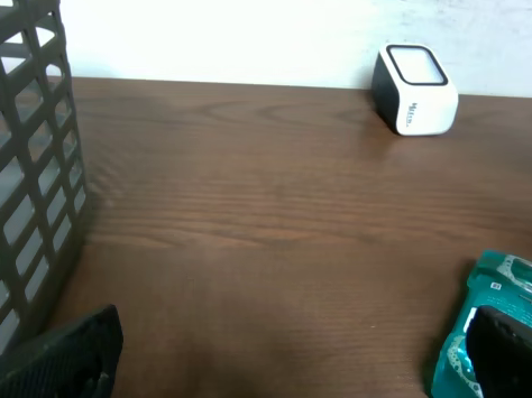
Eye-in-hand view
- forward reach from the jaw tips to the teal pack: 12.8 cm
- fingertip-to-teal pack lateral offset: right by 15.3 cm
